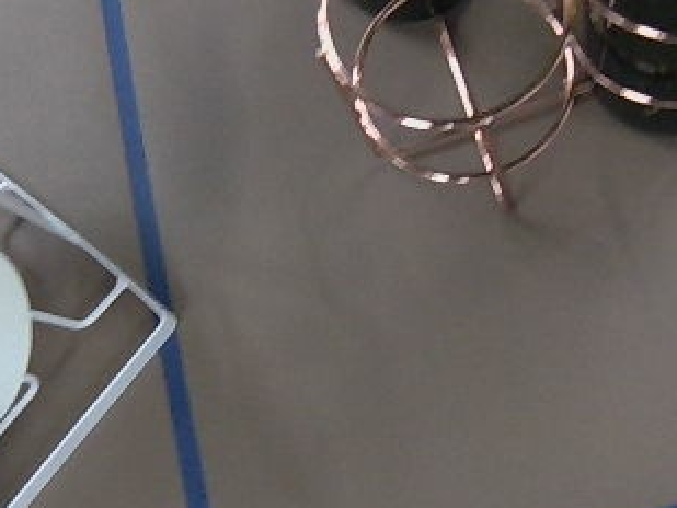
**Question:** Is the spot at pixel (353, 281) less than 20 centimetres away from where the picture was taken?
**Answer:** no

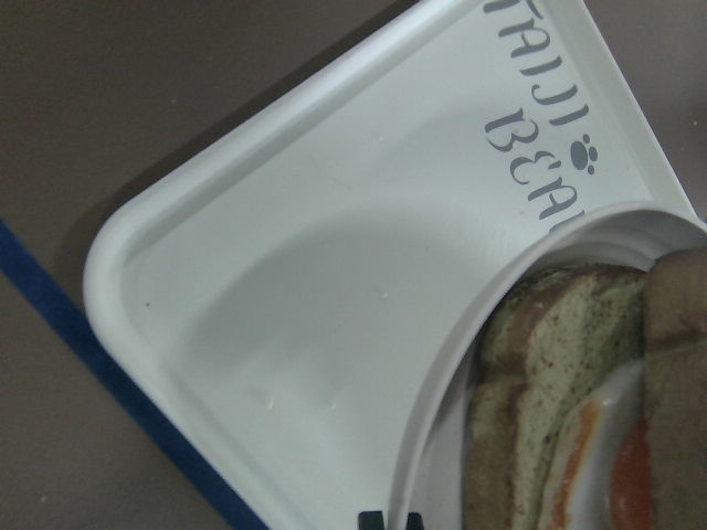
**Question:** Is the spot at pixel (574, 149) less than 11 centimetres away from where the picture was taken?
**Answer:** no

